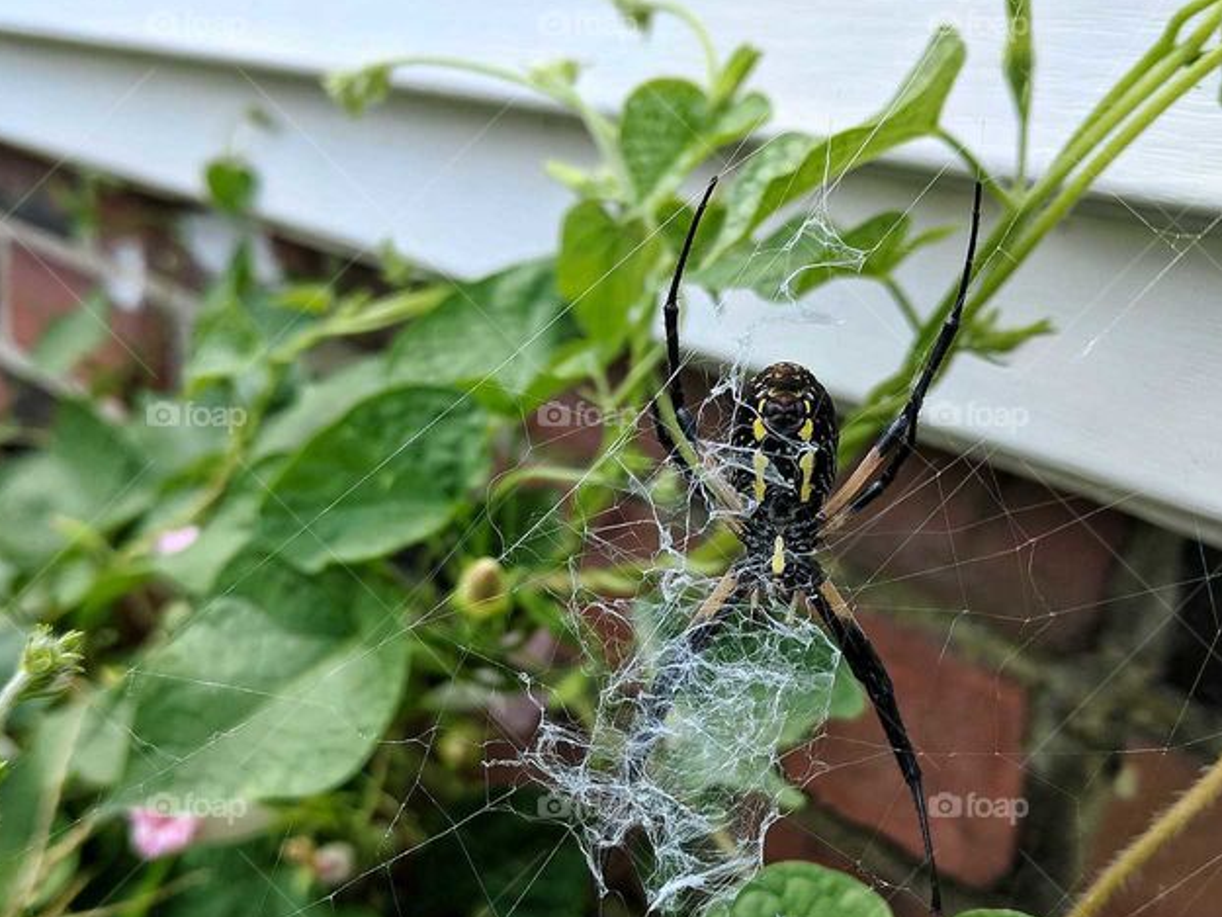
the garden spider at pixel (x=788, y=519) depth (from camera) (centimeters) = 23
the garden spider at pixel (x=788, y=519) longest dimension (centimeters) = 10
